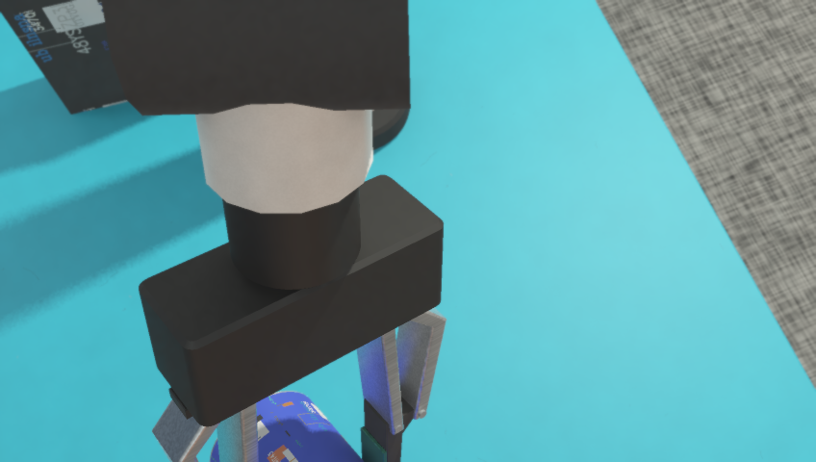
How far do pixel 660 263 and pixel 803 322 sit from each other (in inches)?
28.80

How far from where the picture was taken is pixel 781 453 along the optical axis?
0.848m

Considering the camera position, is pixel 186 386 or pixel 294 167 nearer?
pixel 294 167

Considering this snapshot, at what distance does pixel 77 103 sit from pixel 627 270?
0.542 meters

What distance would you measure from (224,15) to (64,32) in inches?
24.63

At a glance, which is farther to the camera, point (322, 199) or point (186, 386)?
point (186, 386)

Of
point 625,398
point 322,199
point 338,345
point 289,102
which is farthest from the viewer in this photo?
point 625,398

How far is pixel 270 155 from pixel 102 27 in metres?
0.595

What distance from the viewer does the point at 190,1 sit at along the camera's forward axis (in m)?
0.285

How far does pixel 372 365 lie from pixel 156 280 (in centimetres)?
12.5

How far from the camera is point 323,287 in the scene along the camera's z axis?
15.12 inches

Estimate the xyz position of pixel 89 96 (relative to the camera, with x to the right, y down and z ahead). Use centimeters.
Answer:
(-30.3, -12.8, 95.3)

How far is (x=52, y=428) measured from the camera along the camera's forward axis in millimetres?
863

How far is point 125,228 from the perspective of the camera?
930 mm

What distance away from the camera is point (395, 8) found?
287 millimetres

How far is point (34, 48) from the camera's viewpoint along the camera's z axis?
0.864 metres

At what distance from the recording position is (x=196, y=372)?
14.45 inches

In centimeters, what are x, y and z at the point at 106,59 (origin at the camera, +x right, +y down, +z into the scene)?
(-27.3, -15.5, 90.6)

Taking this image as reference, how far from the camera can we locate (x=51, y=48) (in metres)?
0.870

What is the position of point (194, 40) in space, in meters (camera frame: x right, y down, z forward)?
(-0.062, -0.055, 0.291)

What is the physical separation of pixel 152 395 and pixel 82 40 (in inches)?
12.38

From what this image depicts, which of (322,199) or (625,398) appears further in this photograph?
(625,398)

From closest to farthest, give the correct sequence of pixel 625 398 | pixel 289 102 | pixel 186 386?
pixel 289 102, pixel 186 386, pixel 625 398
